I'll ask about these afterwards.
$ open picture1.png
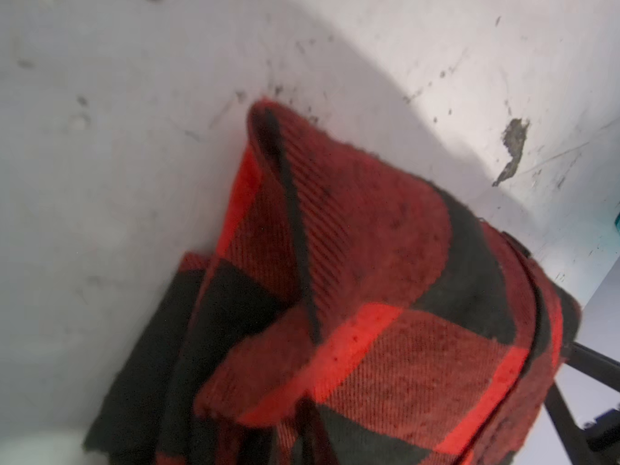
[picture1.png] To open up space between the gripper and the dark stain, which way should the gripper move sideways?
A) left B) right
A
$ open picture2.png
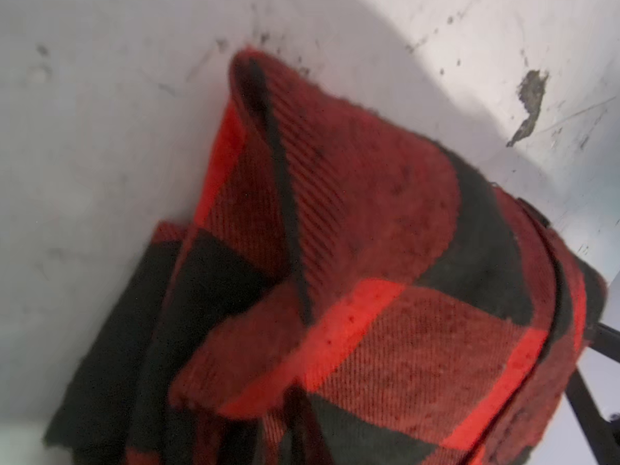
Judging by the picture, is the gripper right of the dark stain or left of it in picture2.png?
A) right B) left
B
